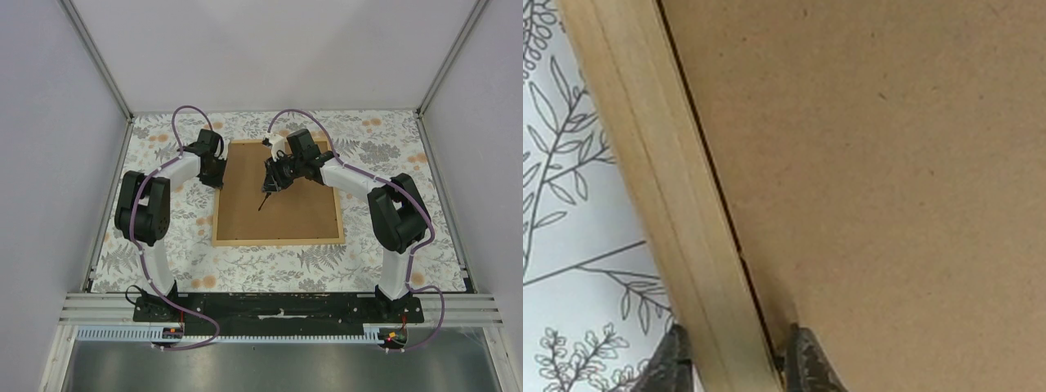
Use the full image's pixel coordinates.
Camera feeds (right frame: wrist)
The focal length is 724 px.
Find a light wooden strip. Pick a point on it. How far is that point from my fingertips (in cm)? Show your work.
Where the fingertips would meet: pixel (743, 351), depth ≈ 14.9 cm
Light wooden strip: pixel (636, 89), depth ≈ 12.5 cm
Ahead = object depth − fingertip depth = 12.5 − 14.9 = -2.4 cm
Right of the fingertips ≈ -1.8 cm
Down from the fingertips ≈ -4.9 cm
Straight-line distance = √(ahead² + right² + down²) = √((-2.4)² + (-1.8)² + (-4.9)²) = 5.7 cm
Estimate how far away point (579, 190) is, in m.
0.15
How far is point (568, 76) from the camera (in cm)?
13.6
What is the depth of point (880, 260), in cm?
14.8
